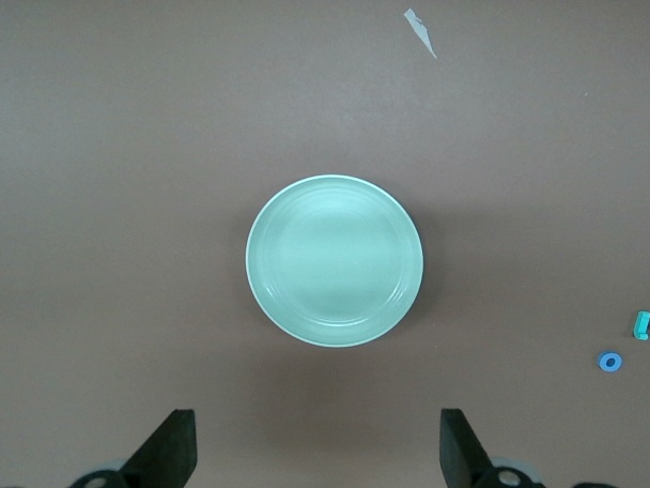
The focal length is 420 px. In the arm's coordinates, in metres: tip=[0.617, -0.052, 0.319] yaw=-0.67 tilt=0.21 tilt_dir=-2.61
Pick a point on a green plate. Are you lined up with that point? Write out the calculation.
Green plate: at (334, 257)
Going straight down, the gripper lands at: (357, 237)
Gap right in the picture ~ -0.027 m
Gap up in the picture ~ -0.024 m
Picture right, in the arm's axes = (cos(yaw), sin(yaw)) = (cos(-0.67), sin(-0.67)) = (0.784, -0.621)
Picture up, in the arm's axes = (-sin(yaw), cos(yaw)) = (0.621, 0.784)
Move = gap right * picture right + gap up * picture up = -0.027 * (0.784, -0.621) + (-0.024) * (0.621, 0.784) = (-0.036, -0.002) m
Target = tip + move = (0.617, -0.052) + (-0.036, -0.002) = (0.581, -0.054) m
Distance to move = sqrt((-0.036)**2 + (-0.002)**2) = 0.036 m
Lined up (within 0.02 m)? 0.036 >= 0.02, so no
